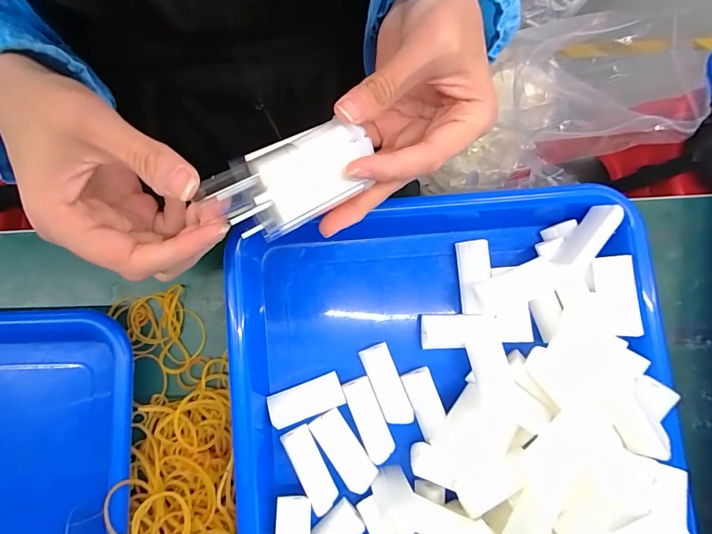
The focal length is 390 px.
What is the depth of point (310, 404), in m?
0.235
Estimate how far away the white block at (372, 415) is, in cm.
23.6
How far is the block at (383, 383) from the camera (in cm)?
23.9
